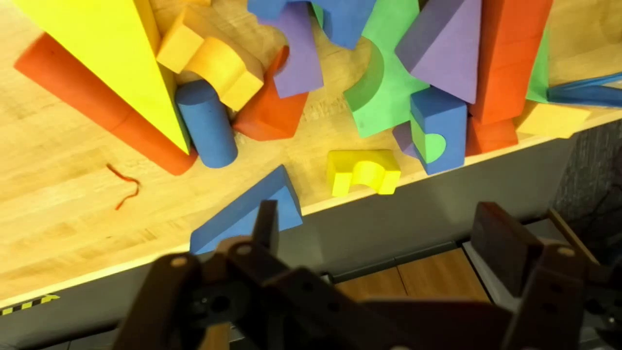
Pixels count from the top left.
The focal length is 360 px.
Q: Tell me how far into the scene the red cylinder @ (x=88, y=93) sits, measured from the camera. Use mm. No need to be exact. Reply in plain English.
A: Along the camera's viewing axis, the red cylinder @ (x=88, y=93) is 271 millimetres out.
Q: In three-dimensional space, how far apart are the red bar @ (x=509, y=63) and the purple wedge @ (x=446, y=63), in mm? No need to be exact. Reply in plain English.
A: Going straight from the red bar @ (x=509, y=63) to the purple wedge @ (x=446, y=63) covers 51 millimetres.
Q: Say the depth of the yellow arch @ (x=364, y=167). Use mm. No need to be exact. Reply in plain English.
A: The z-distance from the camera to the yellow arch @ (x=364, y=167) is 402 millimetres.
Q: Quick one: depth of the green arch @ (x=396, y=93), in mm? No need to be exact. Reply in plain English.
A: The distance from the camera to the green arch @ (x=396, y=93) is 318 millimetres.
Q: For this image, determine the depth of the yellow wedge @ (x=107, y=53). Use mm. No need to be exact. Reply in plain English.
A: The yellow wedge @ (x=107, y=53) is at a depth of 251 millimetres.
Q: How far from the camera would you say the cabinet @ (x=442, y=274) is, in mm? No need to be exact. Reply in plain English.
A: In camera coordinates, the cabinet @ (x=442, y=274) has a depth of 2235 millimetres.
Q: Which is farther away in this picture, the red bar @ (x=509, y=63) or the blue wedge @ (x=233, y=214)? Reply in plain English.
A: Measured from the camera, the farther of the red bar @ (x=509, y=63) and the blue wedge @ (x=233, y=214) is the blue wedge.
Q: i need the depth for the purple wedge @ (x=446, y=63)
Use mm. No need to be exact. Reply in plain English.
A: By my estimate, the purple wedge @ (x=446, y=63) is 266 millimetres from the camera.
